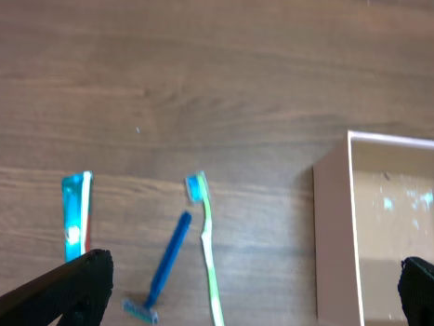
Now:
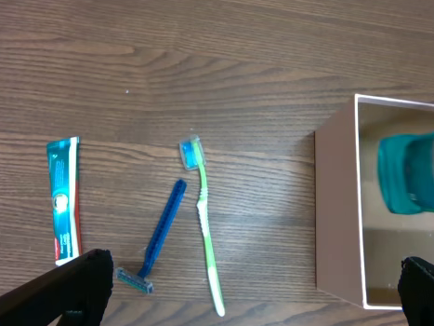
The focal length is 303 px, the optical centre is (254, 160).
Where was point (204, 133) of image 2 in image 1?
[209, 168]
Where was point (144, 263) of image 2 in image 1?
[150, 294]
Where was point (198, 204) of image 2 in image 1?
[202, 236]
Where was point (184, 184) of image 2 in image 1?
[189, 217]
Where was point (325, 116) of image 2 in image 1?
[322, 152]
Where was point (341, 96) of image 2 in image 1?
[336, 132]
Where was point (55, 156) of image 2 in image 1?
[69, 190]
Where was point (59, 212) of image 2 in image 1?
[70, 244]
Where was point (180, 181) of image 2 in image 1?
[186, 213]
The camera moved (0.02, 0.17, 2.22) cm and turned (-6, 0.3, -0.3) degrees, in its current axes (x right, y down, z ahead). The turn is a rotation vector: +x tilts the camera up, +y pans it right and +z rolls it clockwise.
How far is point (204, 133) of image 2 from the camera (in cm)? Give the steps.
Same point in image 1: (209, 168)
Lens distortion: small
Corrected for the turn = (209, 168) rotated by (6, -0.3, 0.3) degrees = (207, 136)
Disparity in x = 207 - 204 = 3 px, too small to triangulate
Depth ≈ 35.1 cm
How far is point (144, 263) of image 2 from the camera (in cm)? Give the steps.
Same point in image 1: (150, 294)
Lens distortion: small
Corrected for the turn = (150, 294) rotated by (6, -0.3, 0.3) degrees = (152, 257)
Disparity in x = 152 - 144 = 8 px, too small to triangulate
Depth ≈ 30.1 cm
